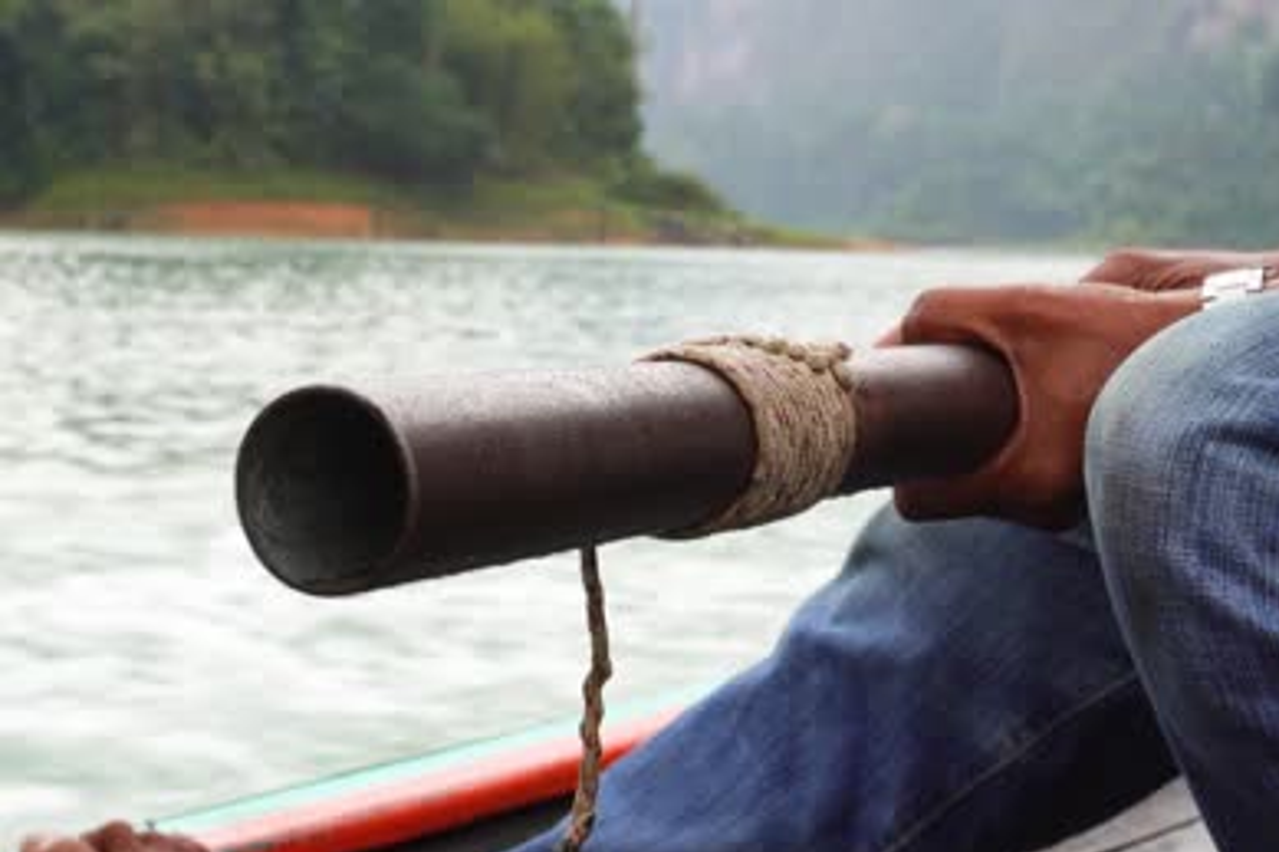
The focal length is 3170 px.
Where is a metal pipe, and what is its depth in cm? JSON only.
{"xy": [560, 458], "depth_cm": 108.6}
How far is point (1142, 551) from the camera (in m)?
1.232
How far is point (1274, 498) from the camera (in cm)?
121.1
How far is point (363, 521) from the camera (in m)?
1.080
